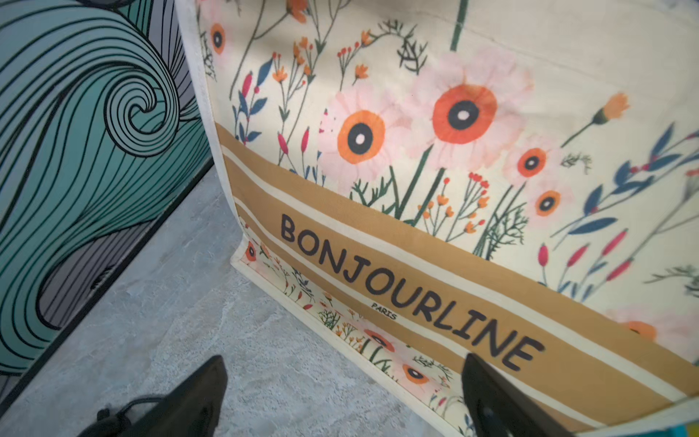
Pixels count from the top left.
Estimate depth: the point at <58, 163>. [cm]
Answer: 24.6 centimeters.
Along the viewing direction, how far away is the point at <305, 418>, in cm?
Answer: 23.7 centimeters.
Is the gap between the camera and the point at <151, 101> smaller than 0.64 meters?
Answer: Yes.
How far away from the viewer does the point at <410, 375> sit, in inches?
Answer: 10.2 inches.
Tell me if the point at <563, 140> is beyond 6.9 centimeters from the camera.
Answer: Yes.
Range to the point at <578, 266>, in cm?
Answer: 14.0 centimeters.
